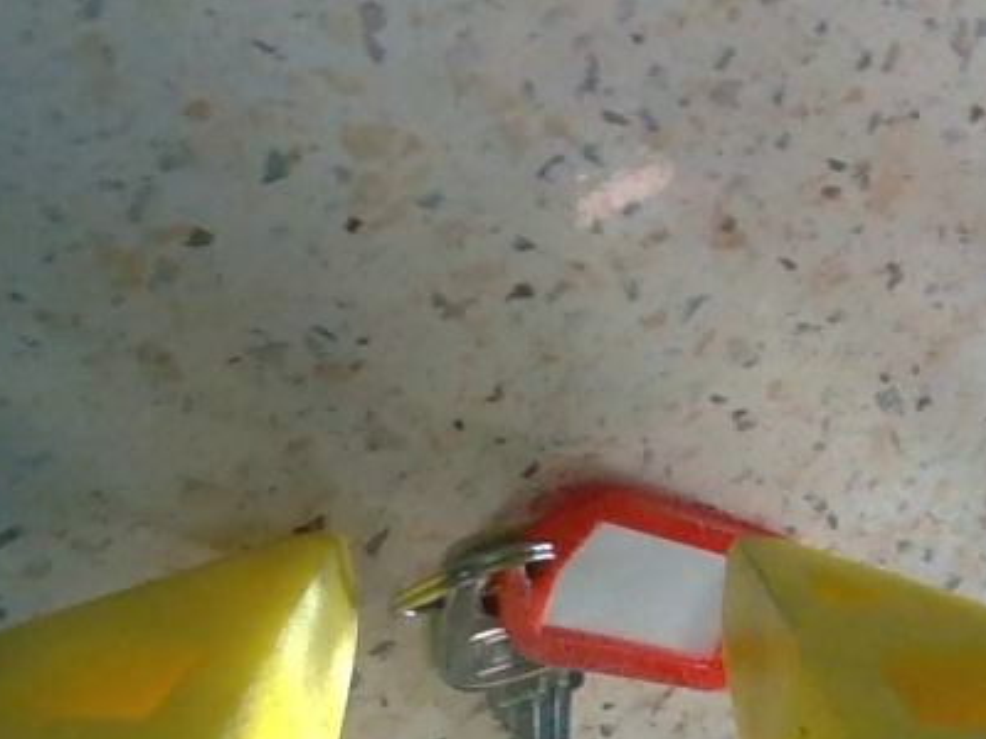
Q1. Along the gripper's forward direction, how far do the fingertips have left to the red-tagged key at x=627, y=602?
A. 82 millimeters
B. 25 millimeters
C. 45 millimeters
D. 14 millimeters
A1. D

Q2. State the lateral offset of the red-tagged key at x=627, y=602 with respect to the gripper tips.
A2. right 11 millimeters

Q3. Tell me whether the red-tagged key at x=627, y=602 is above or below the gripper axis in the wrist view, and how far.
A3. down 18 millimeters

